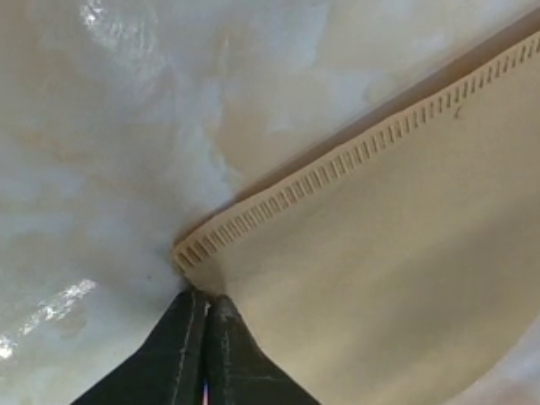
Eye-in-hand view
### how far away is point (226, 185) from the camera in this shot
It's roughly 13.0cm from the lens.

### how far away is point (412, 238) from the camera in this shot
It's roughly 16.8cm from the lens.

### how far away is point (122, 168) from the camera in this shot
It's roughly 11.6cm from the lens.

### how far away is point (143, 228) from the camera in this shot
It's roughly 12.6cm from the lens.

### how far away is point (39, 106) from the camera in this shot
It's roughly 10.1cm from the lens.

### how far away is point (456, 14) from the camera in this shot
It's roughly 13.0cm from the lens.

